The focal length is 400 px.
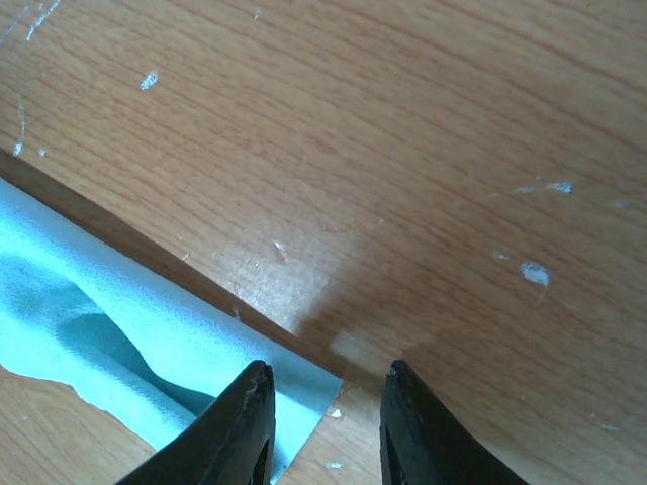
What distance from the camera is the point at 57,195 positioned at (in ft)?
0.390

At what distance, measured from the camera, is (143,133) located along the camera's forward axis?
0.346 ft

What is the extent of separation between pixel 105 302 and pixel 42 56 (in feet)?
0.237

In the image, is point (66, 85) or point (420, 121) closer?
point (420, 121)

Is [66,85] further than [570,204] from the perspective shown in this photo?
Yes

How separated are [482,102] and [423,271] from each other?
0.037 m

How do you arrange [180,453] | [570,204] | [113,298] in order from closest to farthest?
[180,453] → [570,204] → [113,298]

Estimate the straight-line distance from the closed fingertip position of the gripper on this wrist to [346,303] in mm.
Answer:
18

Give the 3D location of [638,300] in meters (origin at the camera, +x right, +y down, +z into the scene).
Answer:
(0.062, 0.012, 0.077)

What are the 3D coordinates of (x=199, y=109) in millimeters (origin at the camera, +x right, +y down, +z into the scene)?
(-31, -33, 99)

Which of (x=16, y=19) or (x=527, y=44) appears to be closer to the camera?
(x=527, y=44)

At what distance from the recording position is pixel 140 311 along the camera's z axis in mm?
103

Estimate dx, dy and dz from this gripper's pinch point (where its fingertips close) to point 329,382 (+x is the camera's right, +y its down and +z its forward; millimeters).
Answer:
(0, 3, 4)

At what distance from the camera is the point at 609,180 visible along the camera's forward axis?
2.96 inches

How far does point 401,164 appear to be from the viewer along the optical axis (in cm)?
8.6

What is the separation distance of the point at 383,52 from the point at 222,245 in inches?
2.38

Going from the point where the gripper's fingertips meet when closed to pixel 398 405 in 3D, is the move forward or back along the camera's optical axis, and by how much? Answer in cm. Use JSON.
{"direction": "back", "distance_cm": 1.7}

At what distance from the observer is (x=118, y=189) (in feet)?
0.365

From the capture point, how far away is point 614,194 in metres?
0.075

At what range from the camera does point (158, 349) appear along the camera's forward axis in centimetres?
10.5

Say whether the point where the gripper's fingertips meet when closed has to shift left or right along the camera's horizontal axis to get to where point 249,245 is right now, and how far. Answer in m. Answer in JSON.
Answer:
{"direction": "left", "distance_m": 0.020}

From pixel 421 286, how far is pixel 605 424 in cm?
4.8

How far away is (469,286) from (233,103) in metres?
0.070

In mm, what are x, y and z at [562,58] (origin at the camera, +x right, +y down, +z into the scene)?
(45, -34, 74)

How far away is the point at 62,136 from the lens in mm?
114

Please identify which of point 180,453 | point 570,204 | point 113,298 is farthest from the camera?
point 113,298
